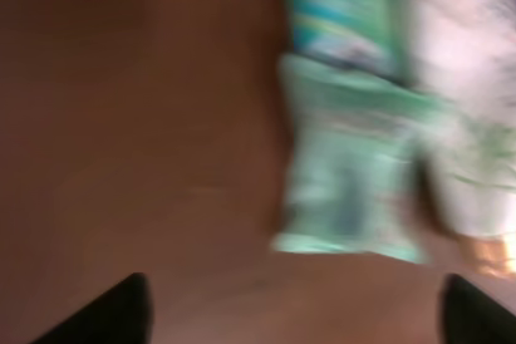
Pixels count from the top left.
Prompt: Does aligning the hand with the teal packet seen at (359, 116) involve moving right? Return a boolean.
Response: True

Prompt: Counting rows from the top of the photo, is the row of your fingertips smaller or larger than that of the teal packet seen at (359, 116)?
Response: Larger

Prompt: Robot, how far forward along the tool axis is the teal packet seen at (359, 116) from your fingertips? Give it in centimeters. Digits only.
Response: 13.7

